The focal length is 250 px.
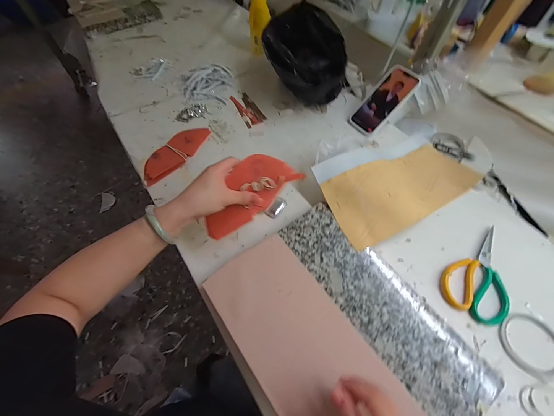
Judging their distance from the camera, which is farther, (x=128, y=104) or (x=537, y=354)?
(x=128, y=104)

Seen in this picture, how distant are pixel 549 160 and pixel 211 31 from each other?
1083mm

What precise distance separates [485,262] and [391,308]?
0.22 metres

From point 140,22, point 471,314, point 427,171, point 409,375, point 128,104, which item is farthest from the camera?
point 140,22

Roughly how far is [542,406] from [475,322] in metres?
0.12

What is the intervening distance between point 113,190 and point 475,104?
1.65m

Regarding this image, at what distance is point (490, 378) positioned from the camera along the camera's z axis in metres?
0.35

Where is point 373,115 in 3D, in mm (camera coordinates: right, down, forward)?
(244, -234, 618)

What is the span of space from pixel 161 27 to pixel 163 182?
0.79 metres

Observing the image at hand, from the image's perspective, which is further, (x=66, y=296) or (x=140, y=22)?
(x=140, y=22)

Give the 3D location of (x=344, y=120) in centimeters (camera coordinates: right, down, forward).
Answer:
(18.0, -23.4, 65.5)

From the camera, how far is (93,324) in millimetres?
1038

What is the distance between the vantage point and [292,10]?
660 millimetres

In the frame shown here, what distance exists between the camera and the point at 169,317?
41.80 inches

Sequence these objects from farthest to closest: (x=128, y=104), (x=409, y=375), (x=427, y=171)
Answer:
(x=128, y=104) > (x=427, y=171) > (x=409, y=375)

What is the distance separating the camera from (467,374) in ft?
1.15

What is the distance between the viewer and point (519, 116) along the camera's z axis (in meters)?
0.54

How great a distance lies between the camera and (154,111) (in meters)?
0.69

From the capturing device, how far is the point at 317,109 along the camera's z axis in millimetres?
679

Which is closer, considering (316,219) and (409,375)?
(409,375)

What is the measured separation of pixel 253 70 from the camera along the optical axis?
79.0 cm

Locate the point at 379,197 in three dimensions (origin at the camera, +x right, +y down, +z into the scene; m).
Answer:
(0.202, -0.020, 0.485)

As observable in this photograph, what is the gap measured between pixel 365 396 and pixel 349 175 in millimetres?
356
